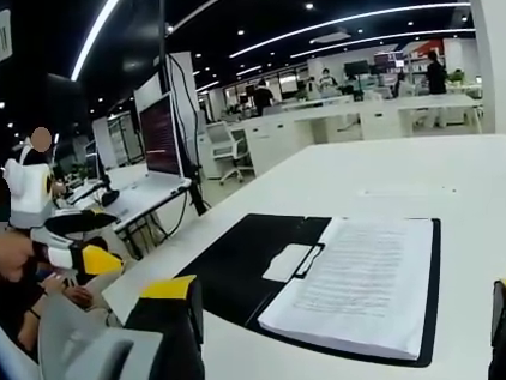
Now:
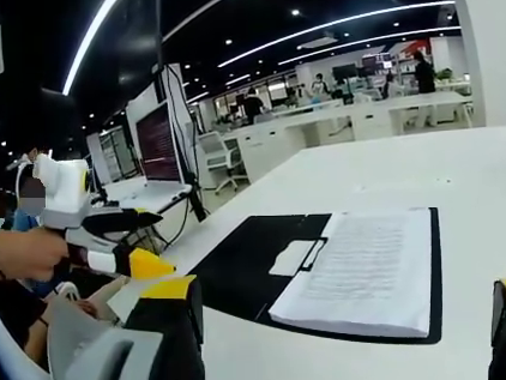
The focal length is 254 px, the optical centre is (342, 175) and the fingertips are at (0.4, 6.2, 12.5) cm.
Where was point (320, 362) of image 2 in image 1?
[309, 377]
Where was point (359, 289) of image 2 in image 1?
[352, 303]
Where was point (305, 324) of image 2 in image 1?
[295, 335]
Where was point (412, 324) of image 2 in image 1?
[403, 346]
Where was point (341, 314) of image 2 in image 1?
[332, 329]
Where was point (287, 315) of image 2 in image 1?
[276, 325]
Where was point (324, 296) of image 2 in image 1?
[316, 308]
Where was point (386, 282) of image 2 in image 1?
[381, 298]
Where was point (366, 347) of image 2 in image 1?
[356, 365]
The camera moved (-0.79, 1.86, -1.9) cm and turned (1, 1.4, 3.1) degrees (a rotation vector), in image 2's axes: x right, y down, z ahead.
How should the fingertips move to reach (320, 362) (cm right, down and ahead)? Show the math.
In image 1: (309, 377)
Lens distortion: too large to triangulate
Depth ≈ 23.5 cm
Right of the camera ≈ -2.6 cm
Down from the camera ≈ 21.7 cm
From the fingertips = (right, down, depth) - fingertips = (-2.6, 21.7, 23.5) - (0.4, 6.2, 12.5) = (-3.0, 15.5, 11.0) cm
Between the fingers? no
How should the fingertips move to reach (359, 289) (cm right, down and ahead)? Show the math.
In image 1: (352, 303)
Lens distortion: too large to triangulate
Depth ≈ 32.7 cm
Right of the camera ≈ 2.3 cm
Down from the camera ≈ 15.8 cm
From the fingertips = (right, down, depth) - fingertips = (2.3, 15.8, 32.7) - (0.4, 6.2, 12.5) = (1.9, 9.6, 20.2) cm
Between the fingers? no
